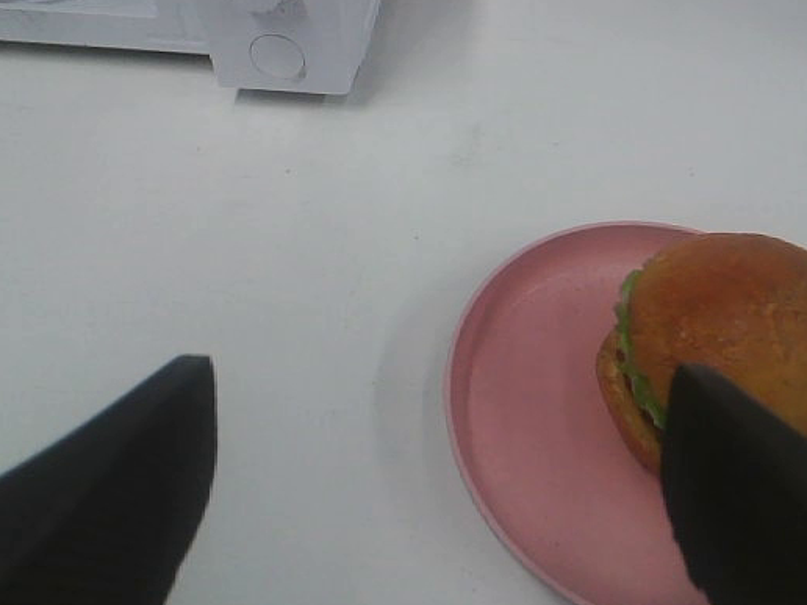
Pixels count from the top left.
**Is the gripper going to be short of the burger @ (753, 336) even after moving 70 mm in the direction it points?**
yes

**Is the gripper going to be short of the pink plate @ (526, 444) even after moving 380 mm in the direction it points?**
no

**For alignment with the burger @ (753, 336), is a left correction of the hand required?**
no

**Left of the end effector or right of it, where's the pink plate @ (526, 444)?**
Should be right.

